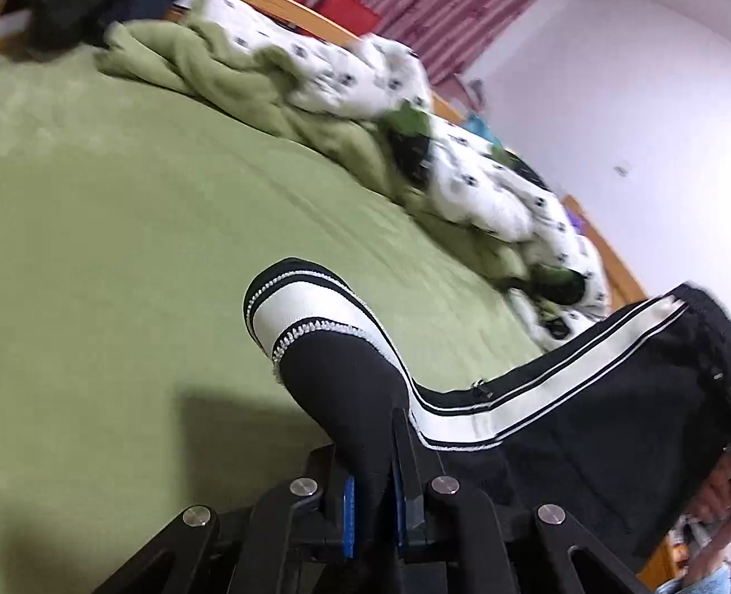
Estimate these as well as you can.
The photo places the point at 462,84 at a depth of 196.3cm.
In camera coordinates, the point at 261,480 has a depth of 21.5cm.
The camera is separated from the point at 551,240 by 76.7cm.
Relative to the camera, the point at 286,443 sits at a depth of 24.9cm.
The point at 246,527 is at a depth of 6.2cm.
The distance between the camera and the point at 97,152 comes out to 30.2cm.
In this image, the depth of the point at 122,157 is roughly 32.6cm.
